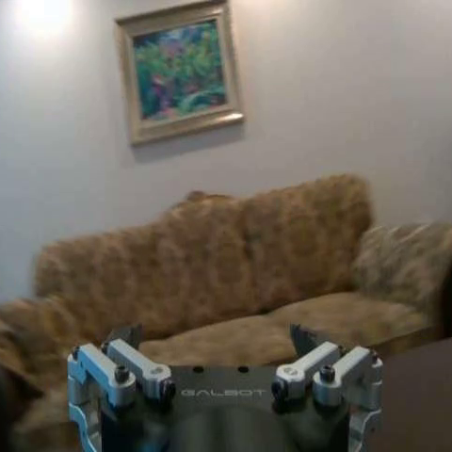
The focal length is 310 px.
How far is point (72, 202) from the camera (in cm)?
204.7
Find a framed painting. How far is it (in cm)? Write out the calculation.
Location: (177, 51)
Endpoints: (124, 79), (236, 64)
Size in the image = √((236 − 124)² + (79 − 64)²) = 113 px
True size ≈ 76.0 cm
Distance = focal length × true size ÷ size in the image = 310 × 76.0 ÷ 113 = 208.5 cm
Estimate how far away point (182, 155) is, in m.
2.082
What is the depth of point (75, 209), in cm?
204.7
